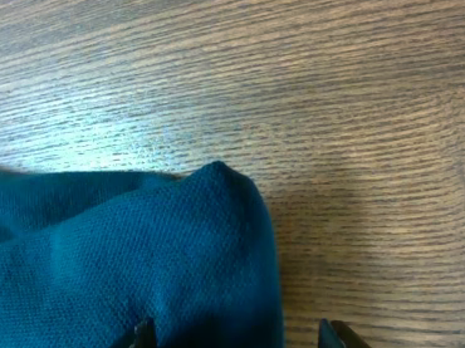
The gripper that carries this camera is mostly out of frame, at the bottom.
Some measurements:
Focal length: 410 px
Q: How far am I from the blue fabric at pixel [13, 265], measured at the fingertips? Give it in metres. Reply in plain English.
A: 0.079m away.
